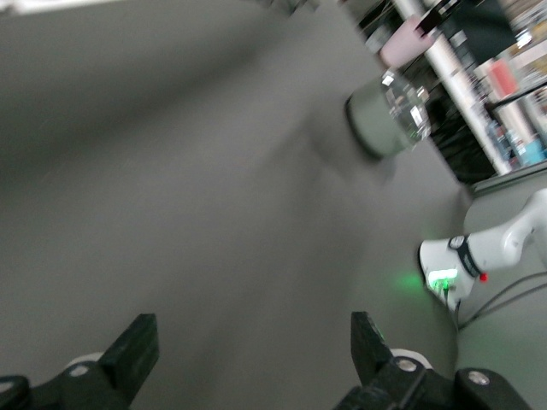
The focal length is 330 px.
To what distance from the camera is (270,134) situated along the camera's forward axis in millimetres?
742

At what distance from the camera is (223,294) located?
52.5 cm

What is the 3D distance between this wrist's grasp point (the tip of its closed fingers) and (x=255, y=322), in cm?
40.4

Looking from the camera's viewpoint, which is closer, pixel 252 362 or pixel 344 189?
pixel 252 362

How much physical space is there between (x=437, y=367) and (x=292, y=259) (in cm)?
54.3

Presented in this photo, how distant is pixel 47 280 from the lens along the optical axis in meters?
0.38

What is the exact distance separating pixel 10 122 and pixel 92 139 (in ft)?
0.30

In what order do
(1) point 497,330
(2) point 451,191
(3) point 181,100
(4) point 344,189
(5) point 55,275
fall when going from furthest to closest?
1. (2) point 451,191
2. (1) point 497,330
3. (4) point 344,189
4. (3) point 181,100
5. (5) point 55,275

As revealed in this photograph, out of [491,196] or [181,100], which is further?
[491,196]

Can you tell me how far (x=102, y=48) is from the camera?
53.4cm

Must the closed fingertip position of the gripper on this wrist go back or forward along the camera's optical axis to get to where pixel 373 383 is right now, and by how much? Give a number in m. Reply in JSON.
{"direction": "back", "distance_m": 0.067}

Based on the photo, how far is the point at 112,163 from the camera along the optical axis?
0.48m

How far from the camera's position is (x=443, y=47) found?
235.8cm

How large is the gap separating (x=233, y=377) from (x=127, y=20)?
0.63m

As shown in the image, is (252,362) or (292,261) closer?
(252,362)

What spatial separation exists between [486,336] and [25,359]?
3.489 feet

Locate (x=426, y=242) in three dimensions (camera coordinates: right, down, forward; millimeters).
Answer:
(480, 107, 1056)

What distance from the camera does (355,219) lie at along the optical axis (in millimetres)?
854

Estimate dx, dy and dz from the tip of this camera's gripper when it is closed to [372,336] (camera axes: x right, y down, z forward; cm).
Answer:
(4.7, -1.4, -4.0)

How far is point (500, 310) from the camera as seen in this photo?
970mm

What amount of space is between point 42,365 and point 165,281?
0.16 meters

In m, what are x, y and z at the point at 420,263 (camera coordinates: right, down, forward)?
(0.437, 0.167, 1.002)

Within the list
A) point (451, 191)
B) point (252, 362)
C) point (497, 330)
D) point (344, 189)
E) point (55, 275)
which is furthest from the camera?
point (451, 191)

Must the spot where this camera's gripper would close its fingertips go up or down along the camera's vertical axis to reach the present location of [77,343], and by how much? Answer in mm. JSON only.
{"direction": "down", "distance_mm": 94}

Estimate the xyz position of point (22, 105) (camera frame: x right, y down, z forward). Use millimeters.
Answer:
(-329, -134, 427)

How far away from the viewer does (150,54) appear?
0.59 metres

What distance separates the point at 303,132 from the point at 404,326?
1.806ft
